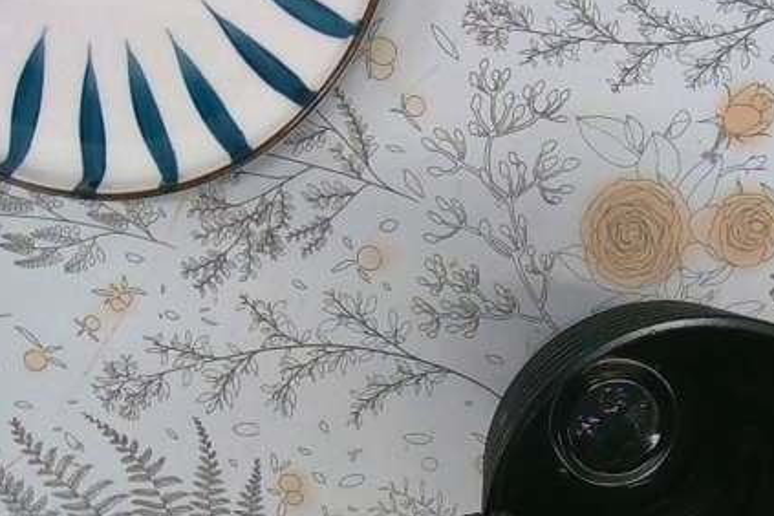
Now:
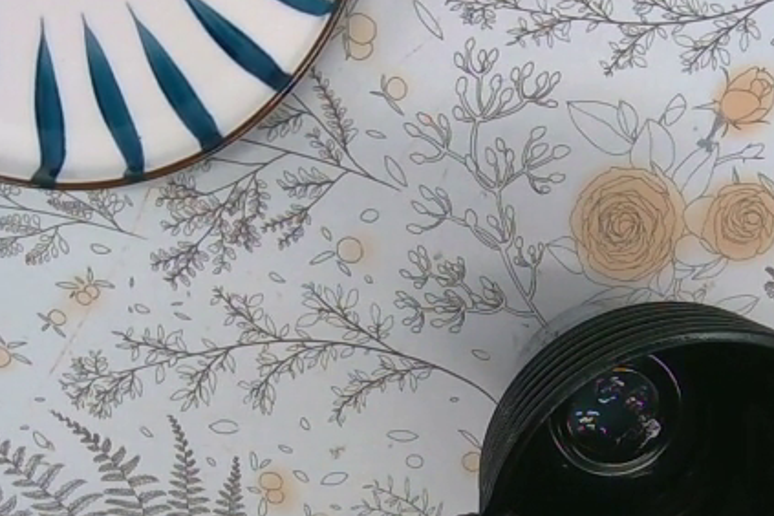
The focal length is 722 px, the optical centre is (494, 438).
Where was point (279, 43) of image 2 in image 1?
[305, 63]
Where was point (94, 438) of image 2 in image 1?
[122, 439]
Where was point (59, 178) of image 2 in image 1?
[99, 189]
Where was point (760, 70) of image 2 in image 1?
[760, 86]
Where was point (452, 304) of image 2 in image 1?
[467, 310]
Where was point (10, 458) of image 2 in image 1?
[42, 459]
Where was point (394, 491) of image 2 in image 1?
[409, 493]
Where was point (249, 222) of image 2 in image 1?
[275, 232]
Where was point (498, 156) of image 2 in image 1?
[511, 168]
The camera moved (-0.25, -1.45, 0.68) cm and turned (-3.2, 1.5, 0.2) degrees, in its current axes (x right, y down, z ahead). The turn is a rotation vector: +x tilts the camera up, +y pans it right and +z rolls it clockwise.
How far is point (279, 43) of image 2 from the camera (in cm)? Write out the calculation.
Same point in image 1: (305, 63)
Lens distortion: small
Without the rotation = (305, 63) rotated by (3.2, -1.5, -0.2) degrees = (277, 8)
Parallax in y = 8 - 43 = -35 px
Pixels from centre = 8 - 438 = -430 px
Depth = (focal length × move down - pixels from centre × move ahead) / parallax = (722 × (-1.45) - (-430) × 0.68) / (-35) = (-1046.9 - (-292.4)) / (-35) = -754.5 / (-35) = 21.6 cm
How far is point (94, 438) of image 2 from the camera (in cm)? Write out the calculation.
Same point in image 1: (122, 439)
Lens distortion: small
Without the rotation = (122, 439) rotated by (3.2, -1.5, -0.2) degrees = (97, 400)
Parallax in y = 400 - 438 = -38 px
Pixels from centre = 400 - 438 = -38 px
Depth = (focal length × move down - pixels from centre × move ahead) / parallax = (722 × (-1.45) - (-38) × 0.68) / (-38) = (-1046.9 - (-25.84)) / (-38) = -1021.06 / (-38) = 26.9 cm
